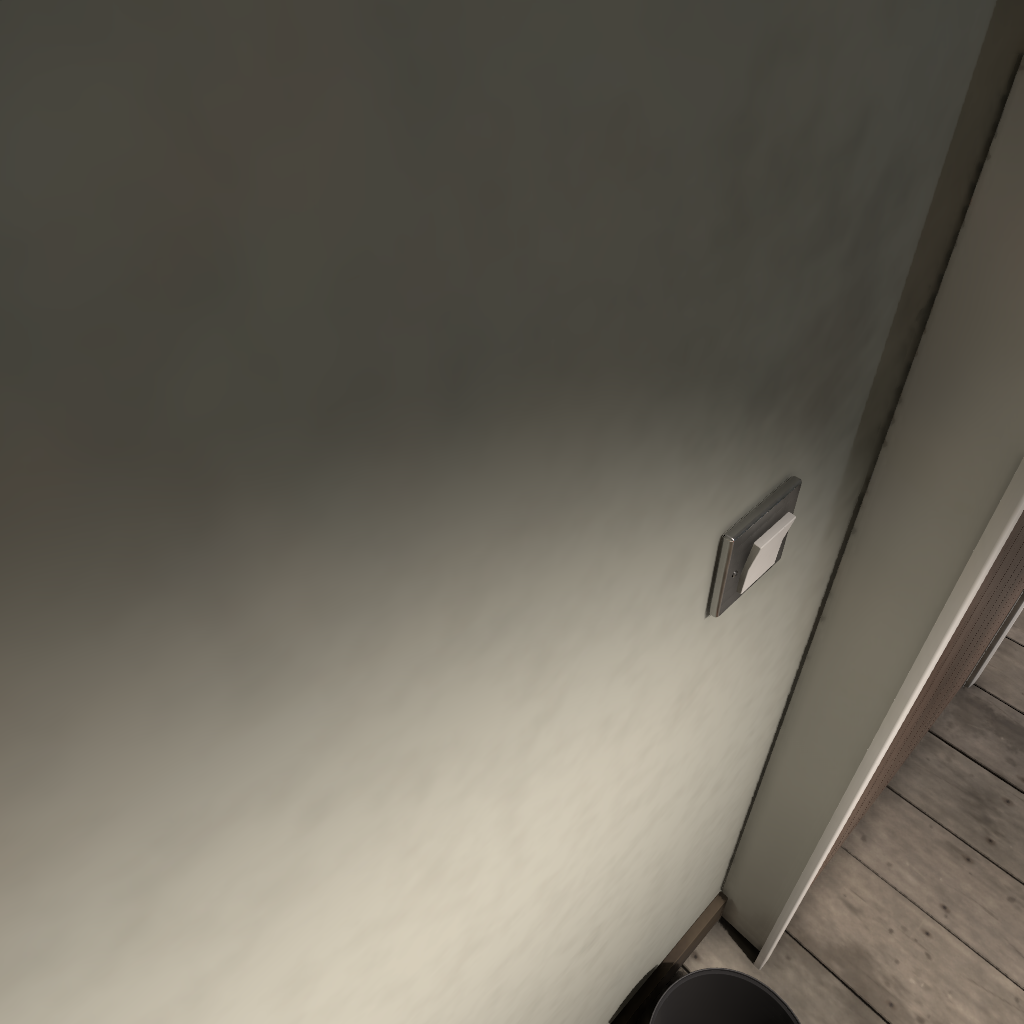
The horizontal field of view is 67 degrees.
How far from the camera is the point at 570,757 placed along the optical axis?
1.735 feet

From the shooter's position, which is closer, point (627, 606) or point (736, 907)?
point (627, 606)

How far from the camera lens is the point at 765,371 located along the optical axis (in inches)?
17.32

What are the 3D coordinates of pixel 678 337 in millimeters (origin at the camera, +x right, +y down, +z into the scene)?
(77, -81, 355)

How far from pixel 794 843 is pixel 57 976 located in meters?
1.095

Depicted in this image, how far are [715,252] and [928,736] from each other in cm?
173.6

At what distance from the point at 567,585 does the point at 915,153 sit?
316 millimetres

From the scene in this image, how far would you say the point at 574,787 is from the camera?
56.5cm

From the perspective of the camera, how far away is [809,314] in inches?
17.45

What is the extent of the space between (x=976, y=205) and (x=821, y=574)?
365mm

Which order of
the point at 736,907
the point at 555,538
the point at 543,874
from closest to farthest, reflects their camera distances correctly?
the point at 555,538 < the point at 543,874 < the point at 736,907

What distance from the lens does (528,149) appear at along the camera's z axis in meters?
0.239

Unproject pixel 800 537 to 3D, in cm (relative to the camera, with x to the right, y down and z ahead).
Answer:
(24.6, 2.2, 65.3)

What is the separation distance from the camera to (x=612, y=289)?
0.994 ft

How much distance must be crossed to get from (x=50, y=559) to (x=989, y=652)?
194.4 centimetres

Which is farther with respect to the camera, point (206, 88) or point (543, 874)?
point (543, 874)

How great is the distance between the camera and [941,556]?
2.278 ft

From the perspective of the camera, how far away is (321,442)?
9.40 inches

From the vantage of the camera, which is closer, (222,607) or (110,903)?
(222,607)

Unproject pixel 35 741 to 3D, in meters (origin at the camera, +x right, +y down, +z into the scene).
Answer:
(-0.137, 0.066, 0.220)

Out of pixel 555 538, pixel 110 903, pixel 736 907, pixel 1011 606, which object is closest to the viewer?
pixel 110 903

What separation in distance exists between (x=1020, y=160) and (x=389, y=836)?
56.7 cm

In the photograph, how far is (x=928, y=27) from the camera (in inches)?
14.76
